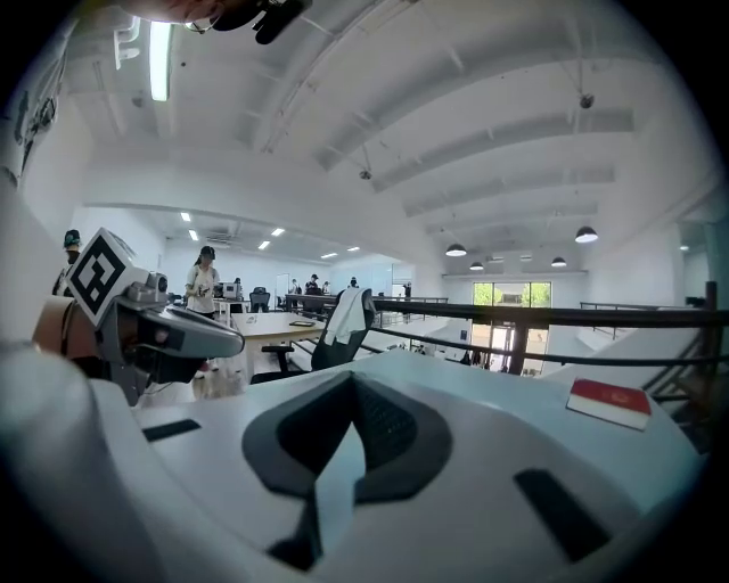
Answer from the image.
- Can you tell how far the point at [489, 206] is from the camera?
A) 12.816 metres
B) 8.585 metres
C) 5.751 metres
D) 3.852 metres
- D
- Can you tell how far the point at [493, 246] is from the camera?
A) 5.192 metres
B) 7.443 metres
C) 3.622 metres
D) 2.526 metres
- A
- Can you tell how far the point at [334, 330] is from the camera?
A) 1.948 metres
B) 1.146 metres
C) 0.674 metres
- B
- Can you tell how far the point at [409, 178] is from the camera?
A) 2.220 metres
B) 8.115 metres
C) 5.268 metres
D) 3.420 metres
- D
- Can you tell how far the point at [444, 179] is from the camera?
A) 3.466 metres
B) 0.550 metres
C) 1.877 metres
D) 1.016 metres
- A
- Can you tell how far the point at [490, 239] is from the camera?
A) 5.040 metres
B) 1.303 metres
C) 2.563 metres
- A
